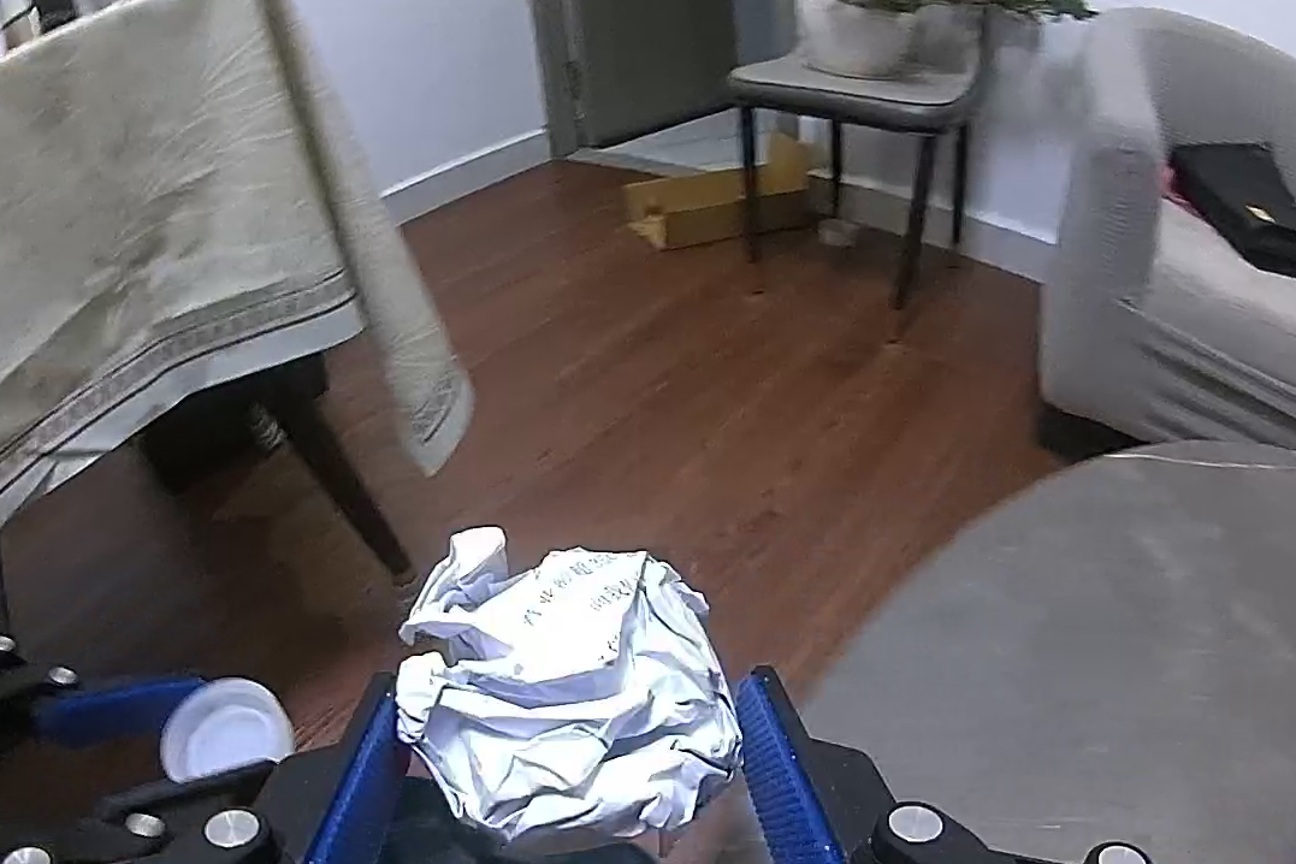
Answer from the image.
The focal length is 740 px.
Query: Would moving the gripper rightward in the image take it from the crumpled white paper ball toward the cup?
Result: No
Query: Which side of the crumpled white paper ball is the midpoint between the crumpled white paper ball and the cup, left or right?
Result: Left
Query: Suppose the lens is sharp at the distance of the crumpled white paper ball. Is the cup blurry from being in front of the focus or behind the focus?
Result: Behind the focus
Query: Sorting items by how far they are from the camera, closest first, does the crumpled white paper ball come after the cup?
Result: No
